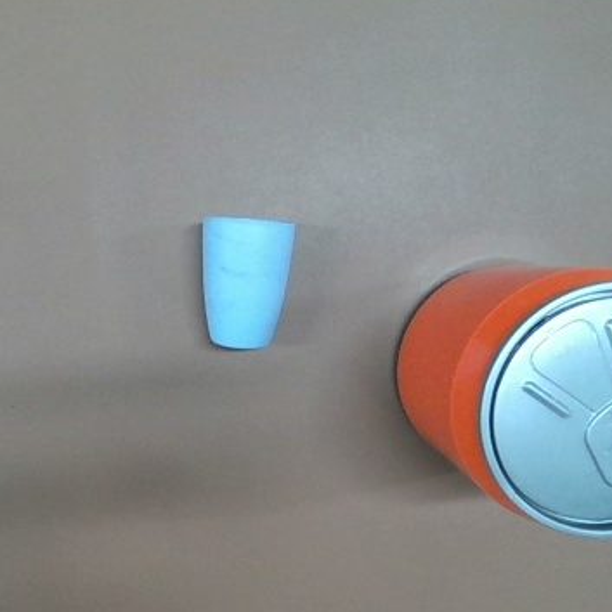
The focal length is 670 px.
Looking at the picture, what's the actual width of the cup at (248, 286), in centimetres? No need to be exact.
7 centimetres
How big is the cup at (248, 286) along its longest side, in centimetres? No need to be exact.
11 centimetres
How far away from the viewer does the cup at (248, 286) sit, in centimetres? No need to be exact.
55 centimetres
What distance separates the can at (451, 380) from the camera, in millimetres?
459 millimetres
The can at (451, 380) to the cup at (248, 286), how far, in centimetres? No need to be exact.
18 centimetres
